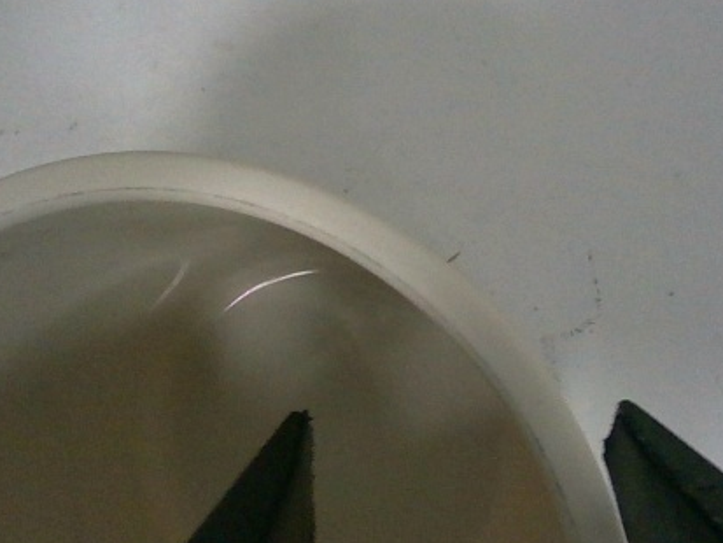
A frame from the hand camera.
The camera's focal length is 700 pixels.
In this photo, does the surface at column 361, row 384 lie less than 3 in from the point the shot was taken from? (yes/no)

No.

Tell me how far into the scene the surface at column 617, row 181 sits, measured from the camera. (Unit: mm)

143 mm.

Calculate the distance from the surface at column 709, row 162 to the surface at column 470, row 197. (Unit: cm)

4.9 cm.

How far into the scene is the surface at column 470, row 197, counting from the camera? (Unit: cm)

14.8 cm.

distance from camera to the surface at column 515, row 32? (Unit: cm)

14.7 cm.

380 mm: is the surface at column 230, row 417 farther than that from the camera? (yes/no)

No.

